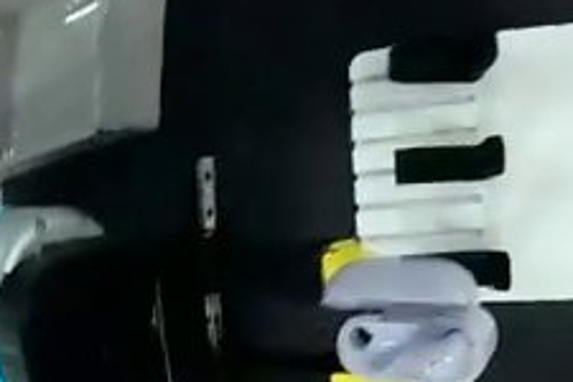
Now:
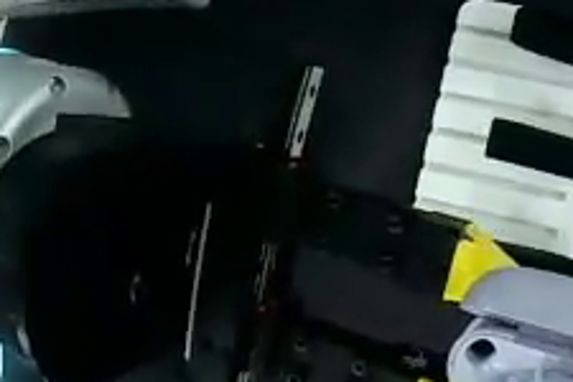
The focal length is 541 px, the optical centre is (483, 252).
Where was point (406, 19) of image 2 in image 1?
[311, 89]
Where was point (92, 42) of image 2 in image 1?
[68, 183]
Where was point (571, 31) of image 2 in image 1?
[440, 53]
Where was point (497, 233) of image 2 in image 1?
[429, 246]
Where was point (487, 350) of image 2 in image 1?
[367, 335]
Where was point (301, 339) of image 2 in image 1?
[246, 366]
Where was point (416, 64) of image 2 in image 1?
[327, 126]
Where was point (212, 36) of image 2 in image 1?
[167, 152]
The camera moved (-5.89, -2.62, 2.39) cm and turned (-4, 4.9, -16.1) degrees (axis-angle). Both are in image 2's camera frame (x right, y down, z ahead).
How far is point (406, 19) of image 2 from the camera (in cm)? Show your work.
Same point in image 1: (311, 89)
Lens distortion: too large to triangulate
Depth ≈ 29.4 cm
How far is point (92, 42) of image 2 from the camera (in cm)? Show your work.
Same point in image 1: (68, 183)
Lens distortion: too large to triangulate
Depth ≈ 33.2 cm
